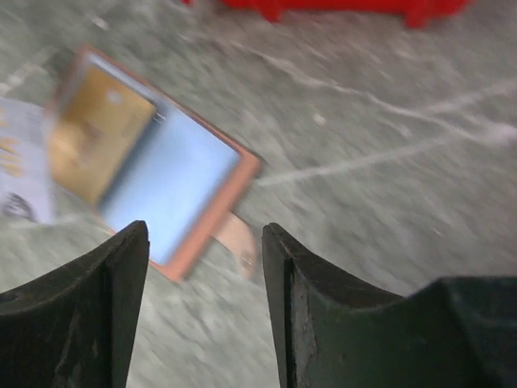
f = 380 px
The sideways direction that takes the gripper away from the thin card at (4,175) is right.
In this photo, the way the gold card at (105,118) must go, left or right, to reach the thin card at (4,175) is left.
